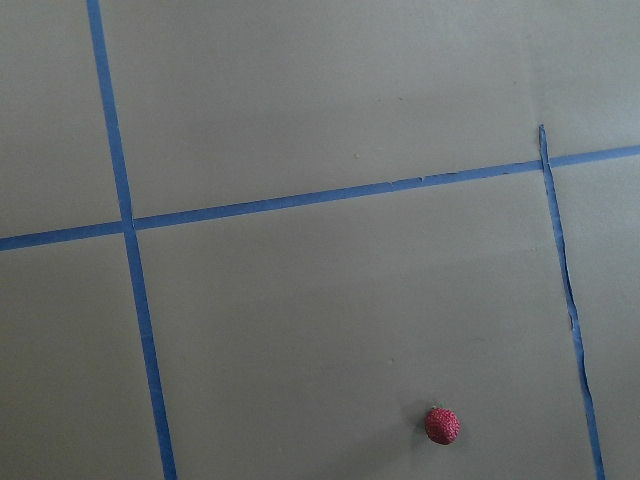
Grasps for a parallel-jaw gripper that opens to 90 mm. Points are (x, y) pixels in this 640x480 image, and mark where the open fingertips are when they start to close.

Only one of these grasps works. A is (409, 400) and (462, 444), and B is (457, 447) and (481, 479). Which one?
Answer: A

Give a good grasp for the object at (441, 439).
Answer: [[425, 450], [446, 394]]

